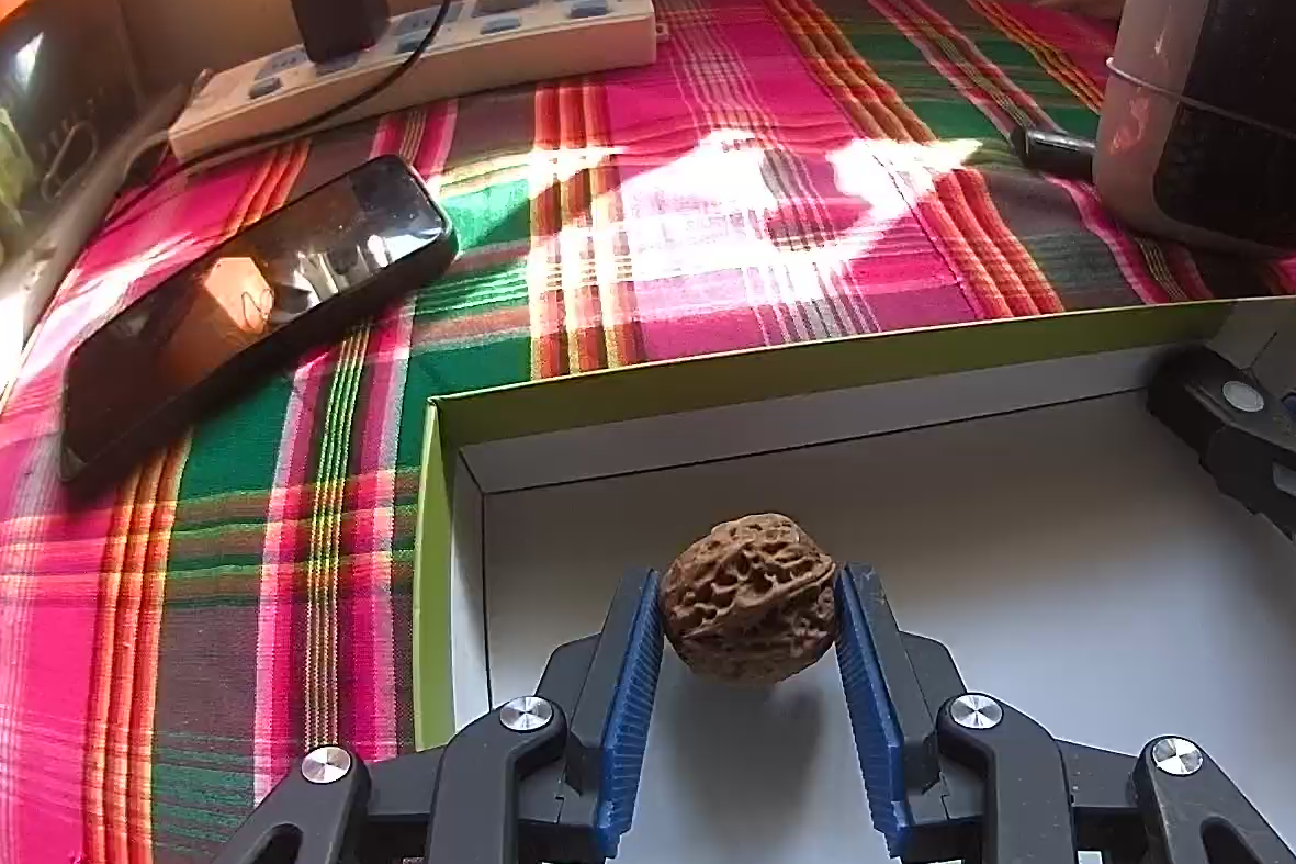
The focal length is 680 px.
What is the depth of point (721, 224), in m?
0.20
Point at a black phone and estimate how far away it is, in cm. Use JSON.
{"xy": [252, 314], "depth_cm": 16.6}
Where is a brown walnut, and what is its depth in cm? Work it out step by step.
Pixel: (748, 612)
Edge pixels: (659, 600), (834, 597)
Size in pixels = √((834 - 659)² + (600 - 597)²) = 175 px
Physical size ≈ 2.9 cm
Depth = focal length · physical size / size in pixels = 680 · 2.9 / 175 = 11.3 cm
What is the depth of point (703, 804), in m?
0.11
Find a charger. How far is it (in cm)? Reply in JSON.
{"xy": [416, 49], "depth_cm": 23.8}
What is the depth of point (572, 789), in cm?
6.9
